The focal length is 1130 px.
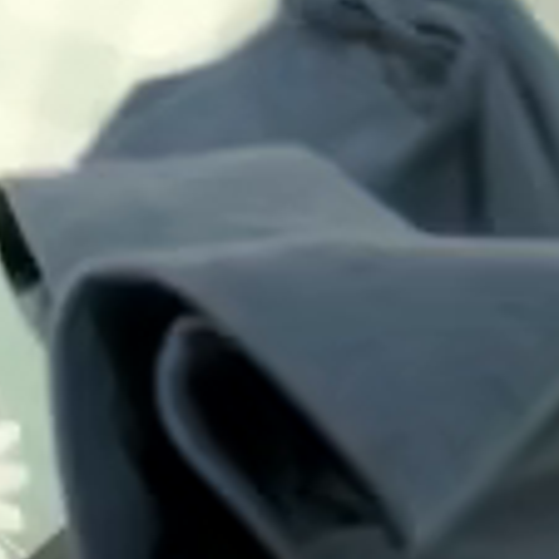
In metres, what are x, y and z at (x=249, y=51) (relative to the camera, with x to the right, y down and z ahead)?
(-0.011, -0.084, 0.426)

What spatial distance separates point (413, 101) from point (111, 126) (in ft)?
0.435

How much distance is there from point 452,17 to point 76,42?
0.174 metres

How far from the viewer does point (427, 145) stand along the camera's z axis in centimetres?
37.4

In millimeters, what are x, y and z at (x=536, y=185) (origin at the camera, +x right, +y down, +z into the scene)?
(77, -28, 360)

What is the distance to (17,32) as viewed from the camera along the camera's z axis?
503mm

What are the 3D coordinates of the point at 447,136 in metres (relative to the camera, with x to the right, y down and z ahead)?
(0.053, -0.045, 0.375)

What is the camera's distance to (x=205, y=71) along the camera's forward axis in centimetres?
43.4

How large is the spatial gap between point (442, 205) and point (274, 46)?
0.093 m

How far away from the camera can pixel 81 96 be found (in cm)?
48.1

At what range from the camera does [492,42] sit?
1.241ft

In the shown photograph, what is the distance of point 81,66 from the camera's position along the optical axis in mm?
482

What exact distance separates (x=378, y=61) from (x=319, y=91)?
22 mm

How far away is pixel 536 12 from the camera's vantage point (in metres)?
0.383

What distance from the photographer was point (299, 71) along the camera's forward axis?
0.410 m

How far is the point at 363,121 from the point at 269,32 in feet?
0.201

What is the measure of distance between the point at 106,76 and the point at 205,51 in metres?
0.051

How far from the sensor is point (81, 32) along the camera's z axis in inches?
19.02
